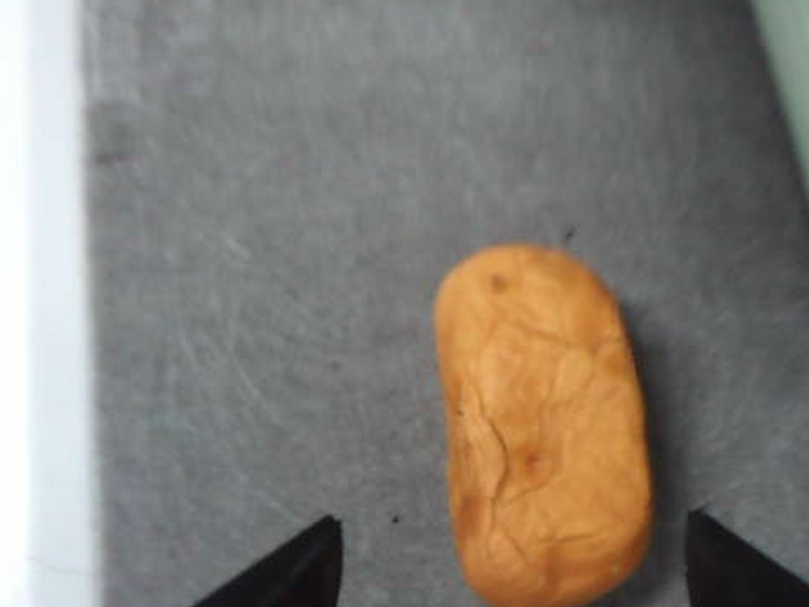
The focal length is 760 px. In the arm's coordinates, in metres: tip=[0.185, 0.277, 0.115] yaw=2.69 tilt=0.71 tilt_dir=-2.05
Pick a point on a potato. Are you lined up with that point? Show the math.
Potato: pixel (544, 432)
Going straight down, the gripper lands at: (508, 563)
Offset right in the picture ≈ 0.008 m
Offset up in the picture ≈ 0.029 m
Picture right, in the arm's axes = (cos(yaw), sin(yaw)) = (cos(2.69), sin(2.69)) = (-0.900, 0.436)
Picture up, in the arm's axes = (-sin(yaw), cos(yaw)) = (-0.436, -0.900)
Move = offset right × picture right + offset up × picture up = 0.008 × (-0.900, 0.436) + 0.029 × (-0.436, -0.900) = (-0.020, -0.023) m
Target = tip + move = (0.185, 0.277) + (-0.020, -0.023) = (0.165, 0.254) m
Length of the move = √((-0.020)² + (-0.023)²) = 0.030 m
Lined up (within 0.02 m)? 0.030 ≥ 0.02, so no
